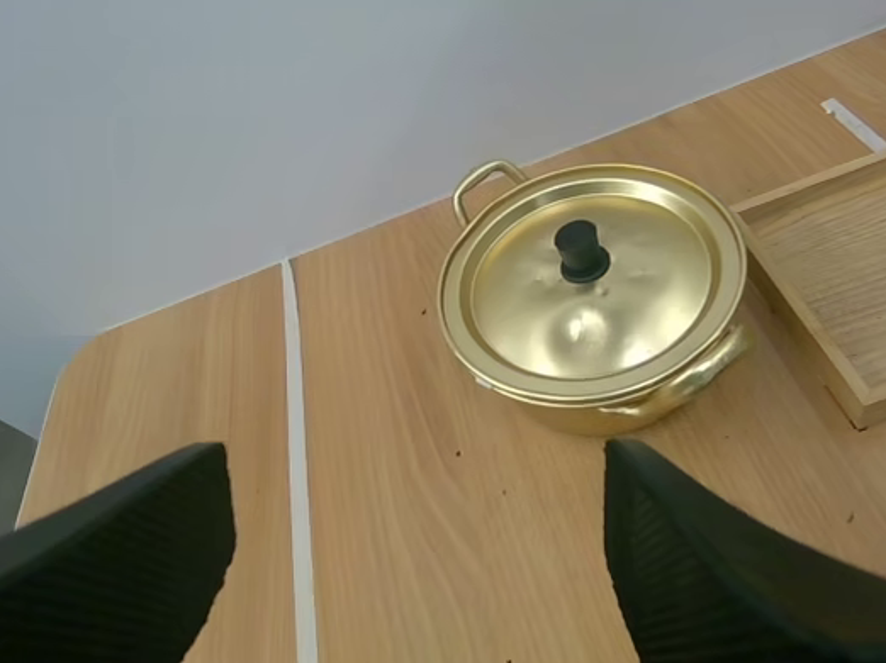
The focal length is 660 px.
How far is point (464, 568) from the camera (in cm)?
35.5
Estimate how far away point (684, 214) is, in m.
0.378
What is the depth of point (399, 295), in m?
0.501
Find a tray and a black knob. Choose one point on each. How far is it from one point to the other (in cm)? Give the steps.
Tray: at (885, 255), depth ≈ 39.2 cm
Black knob: at (586, 260), depth ≈ 34.9 cm
Difference in the image plane ≈ 18.6 cm
Depth difference = 39.2 − 34.9 = 4.3 cm
Total distance = √(difference in the image plane² + depth difference²) = √(18.6² + 4.3²) = 19.1 cm
